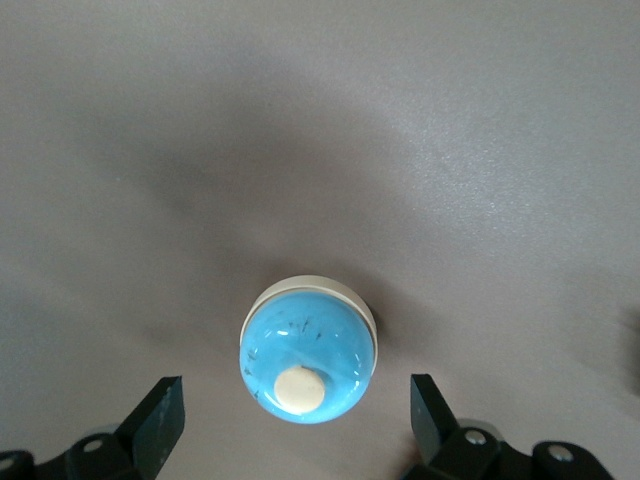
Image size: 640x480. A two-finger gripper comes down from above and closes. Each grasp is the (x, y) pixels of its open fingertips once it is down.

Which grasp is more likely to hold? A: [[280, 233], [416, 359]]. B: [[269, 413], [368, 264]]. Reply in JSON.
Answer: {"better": "B", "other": "slips"}

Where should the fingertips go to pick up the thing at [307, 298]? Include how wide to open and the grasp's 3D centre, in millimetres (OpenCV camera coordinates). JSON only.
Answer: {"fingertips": [[219, 316], [402, 362]], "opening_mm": 84, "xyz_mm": [-5, 44, 173]}

